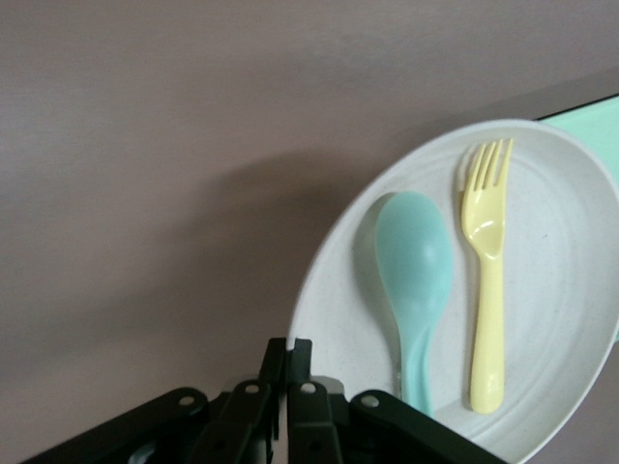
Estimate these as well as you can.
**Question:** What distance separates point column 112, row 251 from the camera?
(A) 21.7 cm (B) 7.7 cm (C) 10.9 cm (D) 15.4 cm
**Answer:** A

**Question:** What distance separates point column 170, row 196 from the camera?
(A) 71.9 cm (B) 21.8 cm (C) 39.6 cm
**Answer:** B

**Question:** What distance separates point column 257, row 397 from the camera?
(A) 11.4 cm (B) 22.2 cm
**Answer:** A

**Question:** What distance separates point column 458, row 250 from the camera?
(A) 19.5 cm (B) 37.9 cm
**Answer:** A

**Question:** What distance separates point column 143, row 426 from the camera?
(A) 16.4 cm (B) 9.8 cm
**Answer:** B

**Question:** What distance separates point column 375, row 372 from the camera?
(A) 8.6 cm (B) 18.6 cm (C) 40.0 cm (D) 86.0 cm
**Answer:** B

